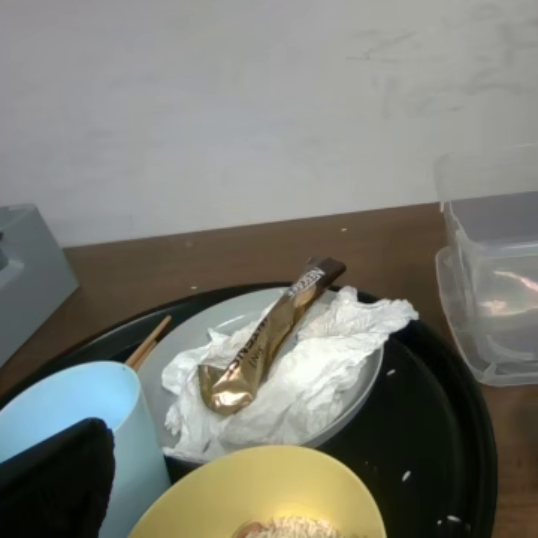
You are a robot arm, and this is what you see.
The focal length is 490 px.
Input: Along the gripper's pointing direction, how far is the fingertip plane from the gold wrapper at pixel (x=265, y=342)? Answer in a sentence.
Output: The gripper's remaining advance to be level with the gold wrapper at pixel (x=265, y=342) is 212 mm.
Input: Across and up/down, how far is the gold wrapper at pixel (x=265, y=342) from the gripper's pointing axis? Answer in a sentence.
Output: In the gripper's frame, pointing the fingers straight at the gold wrapper at pixel (x=265, y=342) calls for a shift of 54 mm to the left and 116 mm down.
